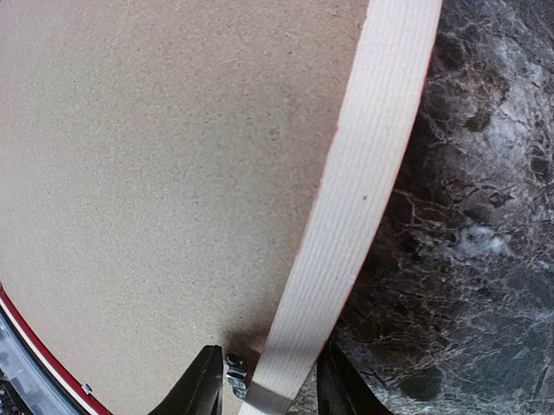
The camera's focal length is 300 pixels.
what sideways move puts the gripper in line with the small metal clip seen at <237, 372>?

About 1.2 centimetres to the left, I think.

